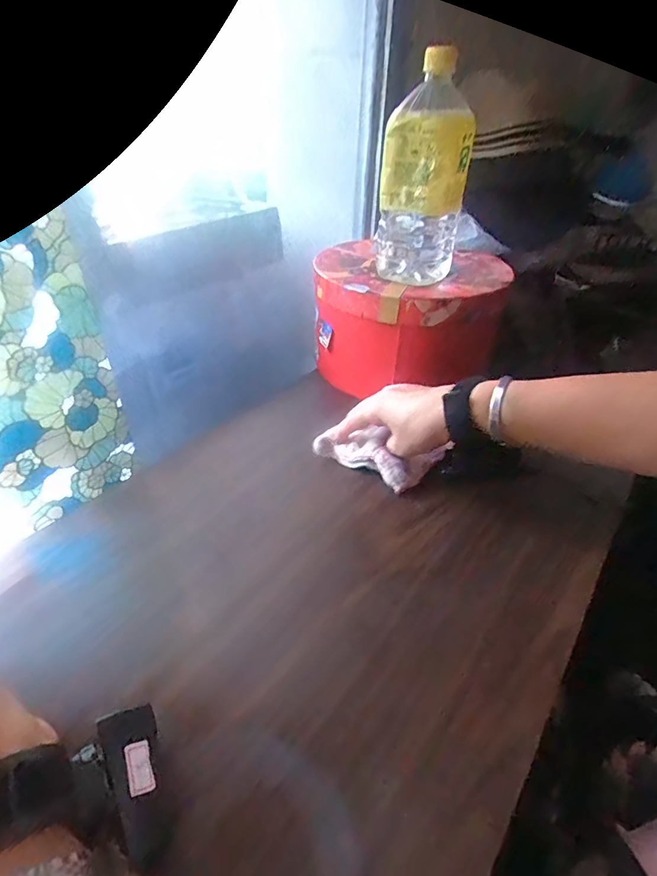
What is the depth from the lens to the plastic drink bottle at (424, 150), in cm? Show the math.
Edges: (442, 45), (406, 286)
Physical size parallel to the image plane ≈ 29.0 cm
Size in pixels = √((442 − 406)² + (286 − 45)²) = 244 px
Focal length ≈ 450 px
Depth = focal length × physical size / size in pixels = 450 × 29.0 / 244 = 53.5 cm
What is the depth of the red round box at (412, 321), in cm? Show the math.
Edges: (313, 281), (513, 281)
Physical size parallel to the image plane ≈ 29.4 cm
Size in pixels = 513 − 313 = 200 px
Depth = focal length × physical size / size in pixels = 450 × 29.4 / 200 = 66.2 cm
